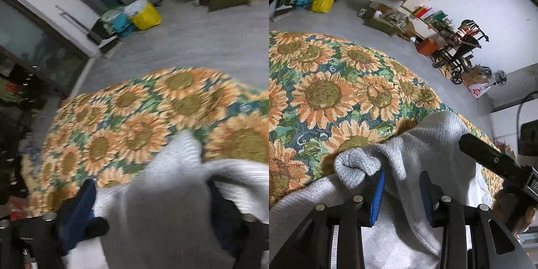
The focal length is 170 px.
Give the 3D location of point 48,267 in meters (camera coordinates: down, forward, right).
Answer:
(0.047, 0.042, -0.031)

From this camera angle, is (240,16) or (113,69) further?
(113,69)

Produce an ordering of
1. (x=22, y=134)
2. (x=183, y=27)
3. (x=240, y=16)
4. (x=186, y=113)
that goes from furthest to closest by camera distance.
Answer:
(x=22, y=134) > (x=183, y=27) > (x=240, y=16) > (x=186, y=113)

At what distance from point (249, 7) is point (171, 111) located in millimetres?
1718

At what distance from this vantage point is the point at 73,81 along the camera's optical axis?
2.224 m

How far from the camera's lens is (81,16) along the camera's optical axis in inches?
75.62

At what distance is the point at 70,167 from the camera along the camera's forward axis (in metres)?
0.337

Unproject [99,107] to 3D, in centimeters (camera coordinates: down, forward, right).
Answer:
(-5.5, 34.6, -7.1)

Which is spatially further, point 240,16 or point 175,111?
point 240,16

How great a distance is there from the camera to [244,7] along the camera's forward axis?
105.1 cm

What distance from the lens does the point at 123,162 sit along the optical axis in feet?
0.818

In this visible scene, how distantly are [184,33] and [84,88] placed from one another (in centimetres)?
136.8

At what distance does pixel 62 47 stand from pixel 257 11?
2283 mm

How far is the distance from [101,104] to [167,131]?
0.173 m

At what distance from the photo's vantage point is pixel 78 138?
0.357 m

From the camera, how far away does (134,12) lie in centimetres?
158.0

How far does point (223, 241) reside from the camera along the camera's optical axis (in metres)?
0.065

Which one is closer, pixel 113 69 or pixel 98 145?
pixel 98 145

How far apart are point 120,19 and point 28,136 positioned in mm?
2294

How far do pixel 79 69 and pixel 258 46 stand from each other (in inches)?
84.97

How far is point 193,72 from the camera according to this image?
0.238m

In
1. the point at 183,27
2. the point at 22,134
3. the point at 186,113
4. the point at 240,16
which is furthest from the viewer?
the point at 22,134

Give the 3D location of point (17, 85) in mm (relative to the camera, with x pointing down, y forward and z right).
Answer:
(-735, 2134, -1781)
